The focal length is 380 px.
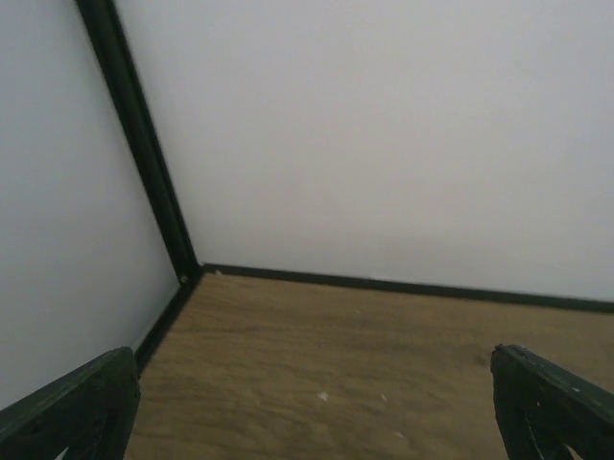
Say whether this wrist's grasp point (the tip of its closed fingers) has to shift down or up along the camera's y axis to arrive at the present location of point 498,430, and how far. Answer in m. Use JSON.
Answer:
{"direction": "down", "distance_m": 0.153}

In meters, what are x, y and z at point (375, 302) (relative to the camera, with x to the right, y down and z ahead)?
(0.086, 0.092, 0.499)

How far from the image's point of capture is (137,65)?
44.3cm

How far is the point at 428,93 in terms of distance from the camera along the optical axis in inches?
15.36

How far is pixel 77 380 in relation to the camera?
73 millimetres

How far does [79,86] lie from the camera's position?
1.333 feet

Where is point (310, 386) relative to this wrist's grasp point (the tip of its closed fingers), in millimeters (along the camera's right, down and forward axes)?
(-1, 131, 310)

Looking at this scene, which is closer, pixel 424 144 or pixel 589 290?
pixel 424 144

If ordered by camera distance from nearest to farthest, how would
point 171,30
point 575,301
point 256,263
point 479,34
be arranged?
point 479,34, point 171,30, point 575,301, point 256,263

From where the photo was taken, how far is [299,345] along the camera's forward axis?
1.478 feet

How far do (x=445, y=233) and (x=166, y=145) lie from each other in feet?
1.271

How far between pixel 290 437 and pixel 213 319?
19.0 centimetres

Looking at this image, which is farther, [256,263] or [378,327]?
[256,263]

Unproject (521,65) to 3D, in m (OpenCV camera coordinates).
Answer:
(0.202, -0.161, 0.356)

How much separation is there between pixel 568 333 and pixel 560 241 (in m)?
0.110

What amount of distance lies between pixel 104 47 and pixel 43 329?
31.2 cm

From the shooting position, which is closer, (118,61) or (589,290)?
(118,61)

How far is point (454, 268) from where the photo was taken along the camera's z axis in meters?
0.517

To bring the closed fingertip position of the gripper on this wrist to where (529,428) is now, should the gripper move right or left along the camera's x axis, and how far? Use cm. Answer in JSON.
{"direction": "right", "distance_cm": 4.7}

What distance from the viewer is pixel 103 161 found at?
446 mm

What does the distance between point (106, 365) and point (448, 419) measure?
0.370 m

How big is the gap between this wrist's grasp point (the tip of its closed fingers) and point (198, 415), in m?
0.352

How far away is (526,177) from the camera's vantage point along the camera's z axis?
42.0cm

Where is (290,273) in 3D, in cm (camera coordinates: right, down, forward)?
(-3.2, 6.2, 57.7)

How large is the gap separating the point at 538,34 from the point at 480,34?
50 mm

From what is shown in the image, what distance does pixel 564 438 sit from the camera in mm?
68

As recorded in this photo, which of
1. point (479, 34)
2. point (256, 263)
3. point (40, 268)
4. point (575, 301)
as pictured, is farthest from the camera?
point (256, 263)
